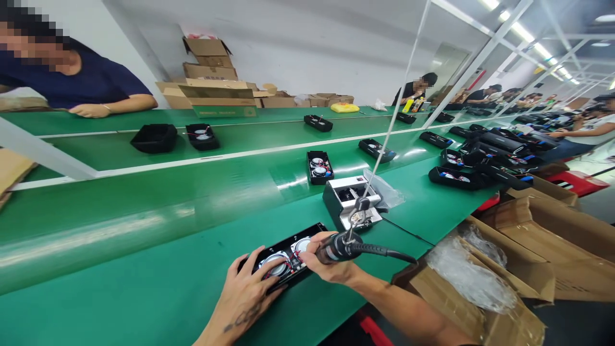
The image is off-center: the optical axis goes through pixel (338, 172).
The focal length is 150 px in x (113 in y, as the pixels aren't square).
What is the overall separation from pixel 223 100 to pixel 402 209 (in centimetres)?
127.0

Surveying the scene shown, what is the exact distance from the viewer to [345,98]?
9.881 feet

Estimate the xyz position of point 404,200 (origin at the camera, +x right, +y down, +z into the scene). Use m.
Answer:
(0.182, 0.101, 0.414)

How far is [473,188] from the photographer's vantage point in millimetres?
747

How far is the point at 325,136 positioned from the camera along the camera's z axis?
3.572ft

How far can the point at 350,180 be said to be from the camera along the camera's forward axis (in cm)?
47.0

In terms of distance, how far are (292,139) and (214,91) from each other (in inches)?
20.68

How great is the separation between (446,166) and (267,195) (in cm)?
93.4

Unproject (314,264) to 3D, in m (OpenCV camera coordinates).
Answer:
(-0.036, 0.187, 0.232)

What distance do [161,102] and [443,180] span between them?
2.816 meters

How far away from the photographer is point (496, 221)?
1.094 metres

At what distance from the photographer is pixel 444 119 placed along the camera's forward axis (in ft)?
5.477

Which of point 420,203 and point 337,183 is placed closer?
point 337,183

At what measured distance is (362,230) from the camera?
1.706ft

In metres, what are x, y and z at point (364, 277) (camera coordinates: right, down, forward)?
(0.049, 0.255, 0.276)

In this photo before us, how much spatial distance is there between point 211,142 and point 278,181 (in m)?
0.450

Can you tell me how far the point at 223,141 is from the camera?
811 millimetres

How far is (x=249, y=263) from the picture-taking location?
1.020ft

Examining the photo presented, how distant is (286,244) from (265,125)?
96.9 centimetres
